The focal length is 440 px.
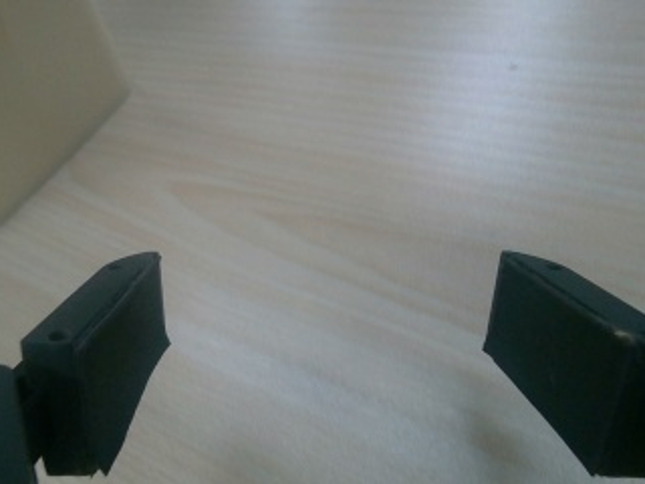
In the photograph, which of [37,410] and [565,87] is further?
[565,87]

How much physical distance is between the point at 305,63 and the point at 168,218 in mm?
120

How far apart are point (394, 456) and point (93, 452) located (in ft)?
0.252

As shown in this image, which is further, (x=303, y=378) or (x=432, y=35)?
(x=432, y=35)

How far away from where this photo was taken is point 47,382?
0.195 ft

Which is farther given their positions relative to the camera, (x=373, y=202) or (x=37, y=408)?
(x=373, y=202)

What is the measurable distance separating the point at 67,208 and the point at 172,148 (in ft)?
0.181

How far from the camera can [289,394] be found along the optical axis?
12.6 centimetres

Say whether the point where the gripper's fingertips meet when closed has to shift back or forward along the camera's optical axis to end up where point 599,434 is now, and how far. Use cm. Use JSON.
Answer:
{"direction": "back", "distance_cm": 4.3}

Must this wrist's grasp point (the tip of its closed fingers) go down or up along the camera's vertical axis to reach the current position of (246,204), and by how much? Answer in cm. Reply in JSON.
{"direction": "up", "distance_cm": 2.2}

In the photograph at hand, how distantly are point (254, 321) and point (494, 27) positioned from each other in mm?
201

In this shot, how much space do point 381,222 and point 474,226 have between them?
0.103 feet

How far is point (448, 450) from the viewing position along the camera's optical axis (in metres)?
0.113

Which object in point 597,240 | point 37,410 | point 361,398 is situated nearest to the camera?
point 37,410

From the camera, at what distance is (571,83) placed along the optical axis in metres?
0.198

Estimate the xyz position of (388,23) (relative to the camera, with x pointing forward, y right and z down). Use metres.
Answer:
(0.254, 0.037, -0.125)

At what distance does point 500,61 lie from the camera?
215mm

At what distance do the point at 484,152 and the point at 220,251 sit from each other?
0.110m

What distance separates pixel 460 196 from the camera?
16.5cm

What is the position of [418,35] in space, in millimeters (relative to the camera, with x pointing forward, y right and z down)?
(241, 51, -112)

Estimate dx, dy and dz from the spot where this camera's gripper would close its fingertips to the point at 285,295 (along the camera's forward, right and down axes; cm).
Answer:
(3.5, -1.2, 1.1)

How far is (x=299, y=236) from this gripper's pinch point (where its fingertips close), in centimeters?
5.1

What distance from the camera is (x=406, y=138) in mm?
189

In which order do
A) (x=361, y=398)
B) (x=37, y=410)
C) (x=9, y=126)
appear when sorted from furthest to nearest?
(x=9, y=126), (x=361, y=398), (x=37, y=410)

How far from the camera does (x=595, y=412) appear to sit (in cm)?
7.0

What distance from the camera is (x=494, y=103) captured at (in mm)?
196

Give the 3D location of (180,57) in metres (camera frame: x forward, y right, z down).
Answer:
(0.262, -0.087, -0.113)
